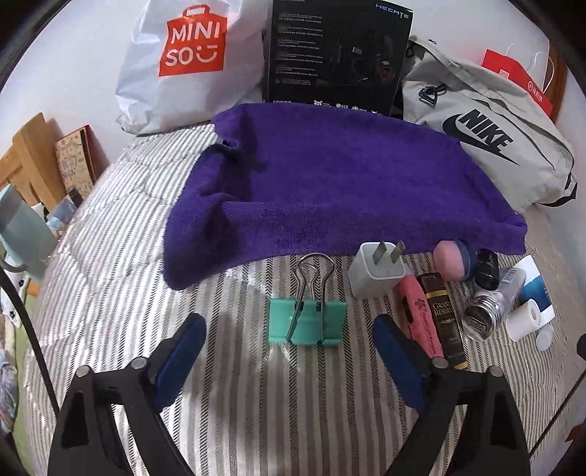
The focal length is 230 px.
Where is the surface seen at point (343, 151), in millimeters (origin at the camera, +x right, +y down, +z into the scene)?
(62, -119, 236)

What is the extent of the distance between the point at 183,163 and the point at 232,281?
166 mm

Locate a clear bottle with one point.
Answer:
[491, 304]

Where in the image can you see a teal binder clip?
(306, 318)

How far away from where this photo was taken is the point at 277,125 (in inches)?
9.72

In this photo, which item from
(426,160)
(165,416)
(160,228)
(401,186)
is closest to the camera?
(165,416)

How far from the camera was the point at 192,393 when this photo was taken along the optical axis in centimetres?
9.9

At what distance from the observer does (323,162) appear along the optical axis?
219 millimetres

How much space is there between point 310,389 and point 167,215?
0.567 ft

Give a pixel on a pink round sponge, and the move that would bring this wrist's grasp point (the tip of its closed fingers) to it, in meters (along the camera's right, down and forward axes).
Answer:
(448, 258), offset (0.124, -0.032, 0.013)

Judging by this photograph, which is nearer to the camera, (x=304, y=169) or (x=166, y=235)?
(x=166, y=235)

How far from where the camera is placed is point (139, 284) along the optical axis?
135mm

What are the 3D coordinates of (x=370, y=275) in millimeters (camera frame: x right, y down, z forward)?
(45, 12, 120)

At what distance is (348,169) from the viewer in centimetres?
21.4

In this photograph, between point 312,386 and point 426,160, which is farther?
point 426,160

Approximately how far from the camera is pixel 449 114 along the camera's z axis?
9.43 inches

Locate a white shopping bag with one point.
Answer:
[182, 62]

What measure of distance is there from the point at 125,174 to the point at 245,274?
21.7cm

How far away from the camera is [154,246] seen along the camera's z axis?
154 millimetres

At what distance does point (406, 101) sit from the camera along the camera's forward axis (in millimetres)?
288

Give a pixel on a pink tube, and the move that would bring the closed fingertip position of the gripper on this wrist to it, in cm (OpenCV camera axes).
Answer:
(418,314), offset (8.1, 0.3, -0.8)

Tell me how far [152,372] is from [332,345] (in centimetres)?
9.6

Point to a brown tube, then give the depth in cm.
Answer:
(444, 322), 12.0 cm
